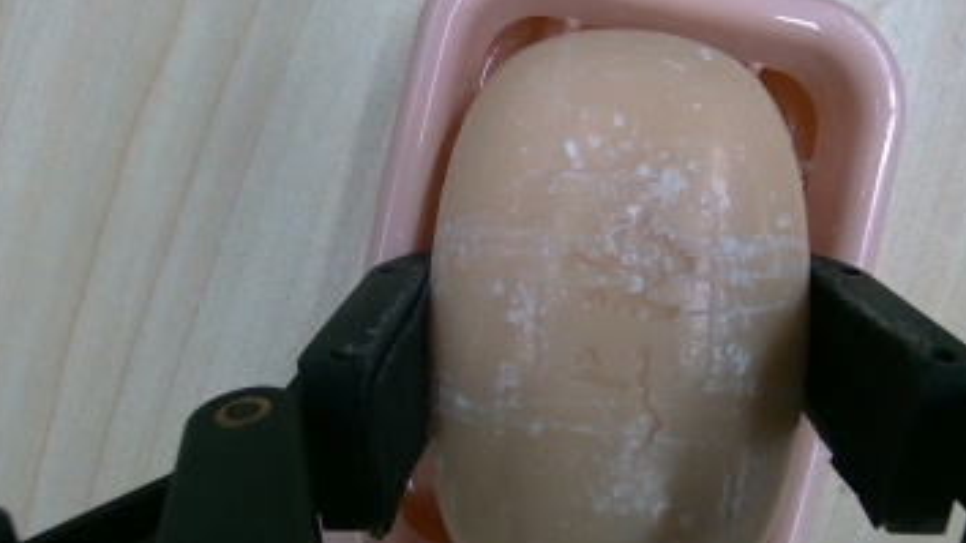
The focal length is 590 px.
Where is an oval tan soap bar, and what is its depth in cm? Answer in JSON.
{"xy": [620, 263], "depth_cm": 7.3}
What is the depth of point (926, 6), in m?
0.13
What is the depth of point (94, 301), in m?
0.13
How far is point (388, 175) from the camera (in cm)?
10.7
